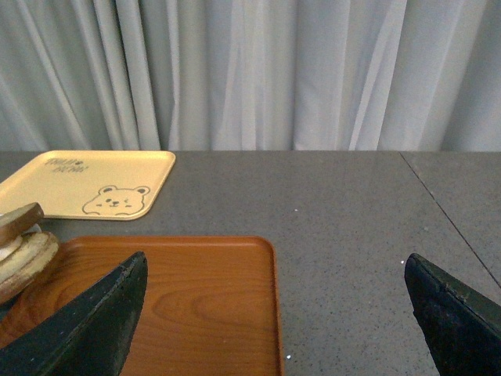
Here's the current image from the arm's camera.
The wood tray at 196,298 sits 11.8 in from the gripper's fingertips.
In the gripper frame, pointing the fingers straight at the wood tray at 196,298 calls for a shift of 2.9 in left and 8.9 in down.
